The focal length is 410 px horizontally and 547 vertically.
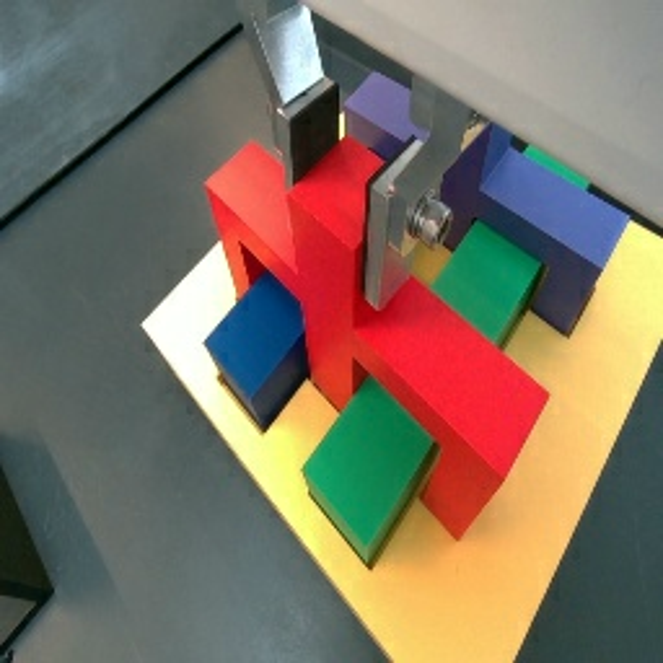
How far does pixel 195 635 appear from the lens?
22.3 cm

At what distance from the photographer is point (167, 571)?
238 mm

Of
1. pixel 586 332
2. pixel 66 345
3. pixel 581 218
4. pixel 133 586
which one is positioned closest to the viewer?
pixel 581 218

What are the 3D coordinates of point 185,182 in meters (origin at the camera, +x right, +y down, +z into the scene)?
(-0.128, -0.103, 0.371)

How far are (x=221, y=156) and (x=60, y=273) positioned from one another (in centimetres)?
15.9

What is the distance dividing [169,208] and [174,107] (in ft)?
0.364

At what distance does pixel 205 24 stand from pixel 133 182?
173 mm

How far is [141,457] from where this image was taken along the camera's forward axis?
0.269 m

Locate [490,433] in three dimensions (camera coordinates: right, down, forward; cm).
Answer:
(5.6, 2.6, 13.6)

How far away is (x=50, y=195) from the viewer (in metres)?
0.386

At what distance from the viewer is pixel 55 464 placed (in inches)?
10.76

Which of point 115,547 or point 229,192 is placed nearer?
point 229,192

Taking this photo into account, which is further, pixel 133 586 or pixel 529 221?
pixel 133 586

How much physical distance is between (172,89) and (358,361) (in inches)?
14.99

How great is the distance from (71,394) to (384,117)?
10.31 inches

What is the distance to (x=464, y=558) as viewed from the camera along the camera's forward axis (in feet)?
0.576

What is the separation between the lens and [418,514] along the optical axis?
0.607 feet

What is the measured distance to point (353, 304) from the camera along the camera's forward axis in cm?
14.7

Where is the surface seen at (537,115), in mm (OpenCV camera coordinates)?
(35, -26, 65)

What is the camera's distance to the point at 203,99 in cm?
41.9

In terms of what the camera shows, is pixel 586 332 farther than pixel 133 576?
No

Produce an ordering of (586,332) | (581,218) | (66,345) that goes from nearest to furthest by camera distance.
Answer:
1. (581,218)
2. (586,332)
3. (66,345)

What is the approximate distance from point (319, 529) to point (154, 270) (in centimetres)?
22.8
